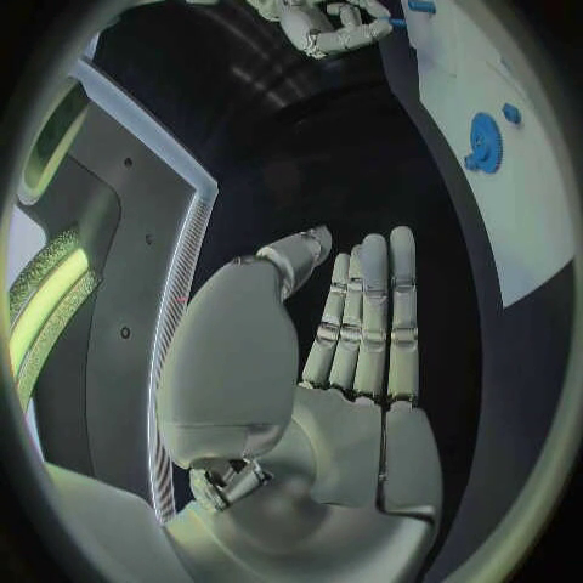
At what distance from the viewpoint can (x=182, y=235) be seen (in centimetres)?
133.1

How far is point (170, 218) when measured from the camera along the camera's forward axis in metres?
1.255

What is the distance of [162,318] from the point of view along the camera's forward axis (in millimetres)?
1163

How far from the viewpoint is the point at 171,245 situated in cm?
127.4

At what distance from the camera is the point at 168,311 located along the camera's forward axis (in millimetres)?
1198

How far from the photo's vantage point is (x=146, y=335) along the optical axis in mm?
1038

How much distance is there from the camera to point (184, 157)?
1314 millimetres

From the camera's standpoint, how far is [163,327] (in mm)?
1157

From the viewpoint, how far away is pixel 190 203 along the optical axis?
1.416 metres
